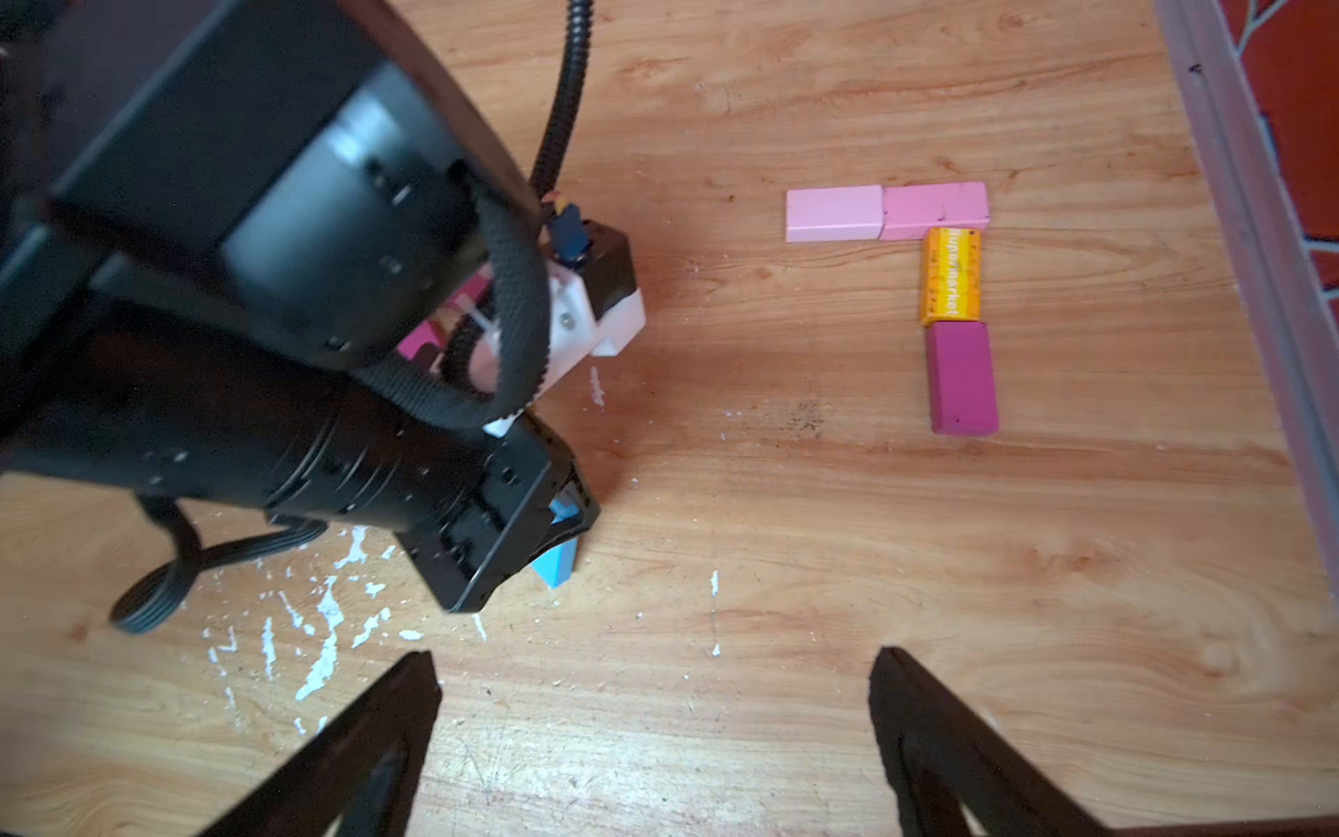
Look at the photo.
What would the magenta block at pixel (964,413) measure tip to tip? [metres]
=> roughly 0.063m
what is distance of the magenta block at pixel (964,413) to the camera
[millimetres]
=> roughly 262mm
